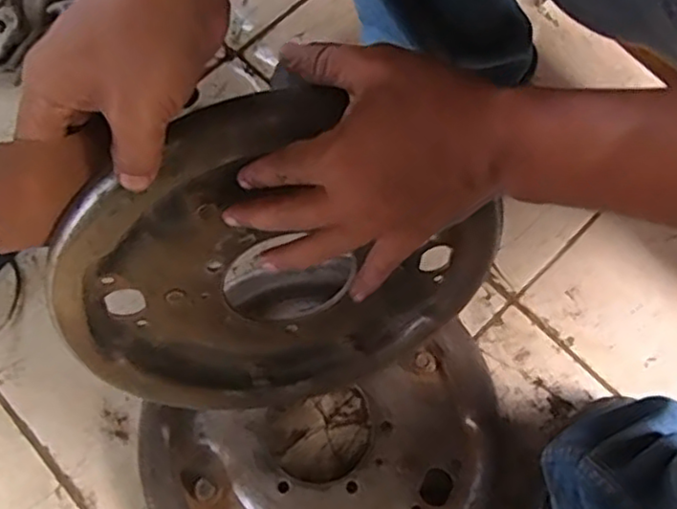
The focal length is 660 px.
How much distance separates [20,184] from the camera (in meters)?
0.328

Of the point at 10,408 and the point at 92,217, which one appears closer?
the point at 92,217

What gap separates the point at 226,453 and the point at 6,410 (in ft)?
0.698

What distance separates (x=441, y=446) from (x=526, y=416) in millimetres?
91

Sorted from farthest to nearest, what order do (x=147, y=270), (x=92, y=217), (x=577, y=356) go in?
(x=577, y=356), (x=147, y=270), (x=92, y=217)

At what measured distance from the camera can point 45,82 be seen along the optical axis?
0.290 metres

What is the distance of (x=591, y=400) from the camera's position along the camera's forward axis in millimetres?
584

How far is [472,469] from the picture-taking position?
543 millimetres

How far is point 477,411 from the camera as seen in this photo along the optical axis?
561mm

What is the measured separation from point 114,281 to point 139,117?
0.518 feet

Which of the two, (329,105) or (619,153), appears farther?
(329,105)

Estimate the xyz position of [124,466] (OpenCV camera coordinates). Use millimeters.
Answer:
(-187, 185, 579)

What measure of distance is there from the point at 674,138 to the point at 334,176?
150 millimetres

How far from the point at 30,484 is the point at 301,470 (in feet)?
0.775

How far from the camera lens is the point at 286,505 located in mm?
545

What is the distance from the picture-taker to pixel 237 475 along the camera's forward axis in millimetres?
556

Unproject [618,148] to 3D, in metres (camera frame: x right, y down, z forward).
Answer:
(0.110, -0.041, 0.260)

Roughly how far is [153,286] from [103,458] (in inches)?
9.36

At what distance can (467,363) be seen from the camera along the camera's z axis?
577mm

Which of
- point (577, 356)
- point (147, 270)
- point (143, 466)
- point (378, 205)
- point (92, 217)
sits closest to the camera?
point (378, 205)

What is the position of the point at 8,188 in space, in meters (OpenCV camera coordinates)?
(-0.162, -0.033, 0.326)

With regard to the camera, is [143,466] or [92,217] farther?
[143,466]

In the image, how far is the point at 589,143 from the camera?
267 mm
